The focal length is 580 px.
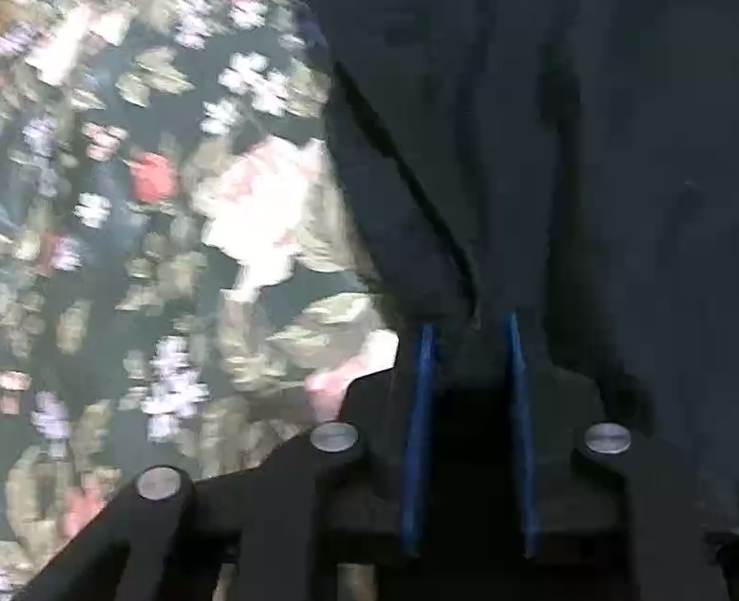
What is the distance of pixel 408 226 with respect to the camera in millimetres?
138

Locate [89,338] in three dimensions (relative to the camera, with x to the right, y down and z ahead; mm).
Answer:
(-90, 16, 171)

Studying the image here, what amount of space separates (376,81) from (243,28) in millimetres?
70

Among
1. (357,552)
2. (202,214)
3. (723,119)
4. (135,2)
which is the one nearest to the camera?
(357,552)

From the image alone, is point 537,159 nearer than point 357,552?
No

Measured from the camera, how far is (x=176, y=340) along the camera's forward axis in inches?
6.29

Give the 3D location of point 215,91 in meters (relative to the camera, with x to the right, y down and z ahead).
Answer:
(-0.055, -0.069, 0.185)

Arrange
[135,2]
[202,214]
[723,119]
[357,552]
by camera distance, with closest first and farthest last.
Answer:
[357,552] < [723,119] < [202,214] < [135,2]

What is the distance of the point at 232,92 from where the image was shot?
18.4 cm

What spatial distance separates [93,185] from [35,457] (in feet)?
0.342

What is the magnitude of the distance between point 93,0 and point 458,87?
0.922 ft

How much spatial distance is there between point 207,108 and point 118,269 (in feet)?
0.203

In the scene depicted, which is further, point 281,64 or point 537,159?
point 281,64

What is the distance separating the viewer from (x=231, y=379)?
0.149 meters

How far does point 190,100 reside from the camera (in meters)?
0.187

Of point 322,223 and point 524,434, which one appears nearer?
point 524,434

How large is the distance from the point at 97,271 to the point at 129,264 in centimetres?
1.4

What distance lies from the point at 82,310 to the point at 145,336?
0.102 feet

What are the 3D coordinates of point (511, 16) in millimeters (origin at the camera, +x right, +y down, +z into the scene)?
(39, -79, 144)

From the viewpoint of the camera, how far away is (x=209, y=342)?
0.511 ft

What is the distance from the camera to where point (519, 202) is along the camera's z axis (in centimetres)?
12.8

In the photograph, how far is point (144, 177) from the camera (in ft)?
0.607

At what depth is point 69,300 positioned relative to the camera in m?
0.179
